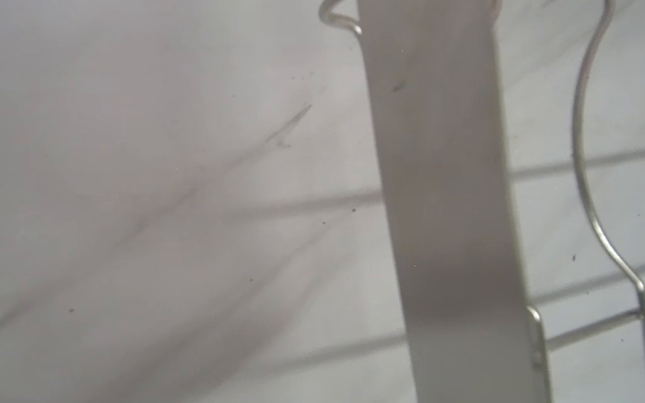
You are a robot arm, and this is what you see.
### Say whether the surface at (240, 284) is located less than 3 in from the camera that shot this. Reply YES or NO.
NO

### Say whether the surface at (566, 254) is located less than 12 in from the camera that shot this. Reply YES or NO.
YES

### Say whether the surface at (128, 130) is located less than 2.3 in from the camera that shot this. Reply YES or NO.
NO

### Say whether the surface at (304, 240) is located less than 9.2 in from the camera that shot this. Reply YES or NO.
YES

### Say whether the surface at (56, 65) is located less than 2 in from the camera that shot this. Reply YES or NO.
NO

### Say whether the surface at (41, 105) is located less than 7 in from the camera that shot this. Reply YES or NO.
YES

